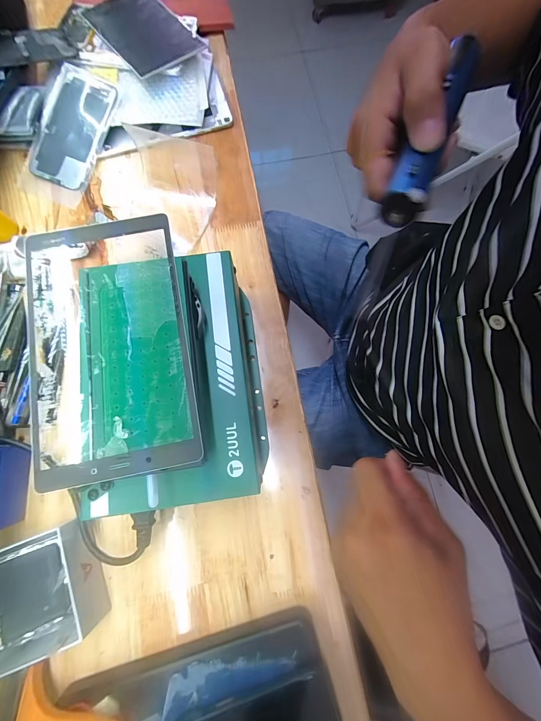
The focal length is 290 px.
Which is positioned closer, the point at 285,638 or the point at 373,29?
the point at 285,638

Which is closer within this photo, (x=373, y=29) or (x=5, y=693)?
(x=5, y=693)

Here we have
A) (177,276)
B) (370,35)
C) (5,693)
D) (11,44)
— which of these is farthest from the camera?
(370,35)

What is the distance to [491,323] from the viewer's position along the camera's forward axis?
21.2 cm

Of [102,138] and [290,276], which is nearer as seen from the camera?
[102,138]

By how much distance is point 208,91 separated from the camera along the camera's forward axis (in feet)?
1.383

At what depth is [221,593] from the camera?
0.305m

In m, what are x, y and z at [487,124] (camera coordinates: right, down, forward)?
(0.513, -0.557, 0.674)

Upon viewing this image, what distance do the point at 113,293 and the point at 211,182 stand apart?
0.779ft

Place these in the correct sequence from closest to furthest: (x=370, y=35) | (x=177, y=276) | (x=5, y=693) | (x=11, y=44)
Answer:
(x=177, y=276), (x=5, y=693), (x=11, y=44), (x=370, y=35)

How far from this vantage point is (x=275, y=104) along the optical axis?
1.364 metres

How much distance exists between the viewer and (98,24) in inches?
16.27

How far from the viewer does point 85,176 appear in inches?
15.62

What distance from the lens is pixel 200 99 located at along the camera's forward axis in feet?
1.330

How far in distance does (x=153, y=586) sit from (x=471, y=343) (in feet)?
1.288

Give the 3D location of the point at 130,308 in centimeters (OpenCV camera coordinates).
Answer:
(-11.1, -4.1, 22.7)

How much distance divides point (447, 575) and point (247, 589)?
0.750 feet

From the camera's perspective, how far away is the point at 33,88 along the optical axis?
39.1 centimetres

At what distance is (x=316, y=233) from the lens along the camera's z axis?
1.959ft

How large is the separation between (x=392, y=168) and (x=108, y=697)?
0.522 m

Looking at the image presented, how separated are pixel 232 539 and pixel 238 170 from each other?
1.593 ft

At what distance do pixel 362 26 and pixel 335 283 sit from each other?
4.955 ft

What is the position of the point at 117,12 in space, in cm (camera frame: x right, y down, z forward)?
(-22.6, -51.4, 42.1)
